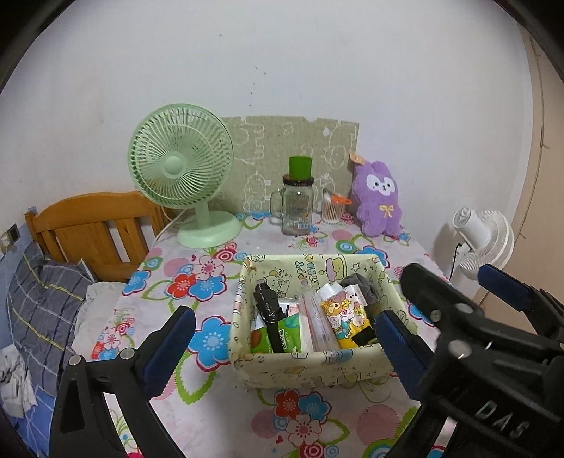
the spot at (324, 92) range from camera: 468 mm
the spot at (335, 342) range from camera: 235 mm
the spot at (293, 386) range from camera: 218 mm
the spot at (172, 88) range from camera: 416 mm
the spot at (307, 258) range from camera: 301 mm
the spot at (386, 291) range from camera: 257 mm
